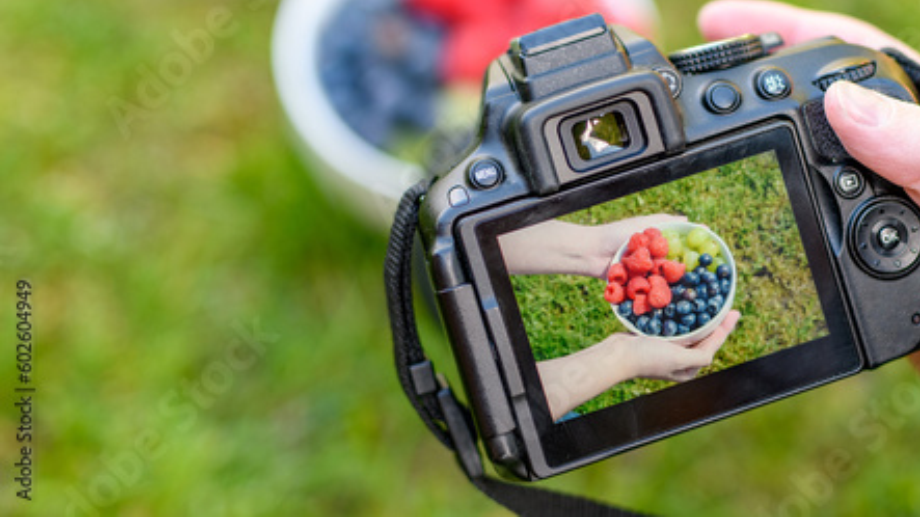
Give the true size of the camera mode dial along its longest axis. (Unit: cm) 2.8
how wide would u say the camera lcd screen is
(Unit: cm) 6.6
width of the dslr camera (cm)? 12.1
